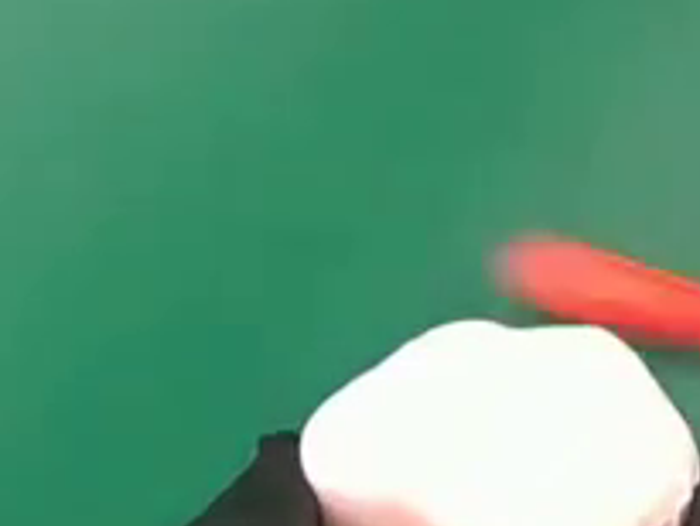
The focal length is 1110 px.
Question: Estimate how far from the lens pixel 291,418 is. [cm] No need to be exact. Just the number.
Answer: 22

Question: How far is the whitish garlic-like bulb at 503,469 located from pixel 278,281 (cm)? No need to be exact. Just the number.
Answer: 13

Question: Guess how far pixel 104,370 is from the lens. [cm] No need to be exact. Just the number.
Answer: 23

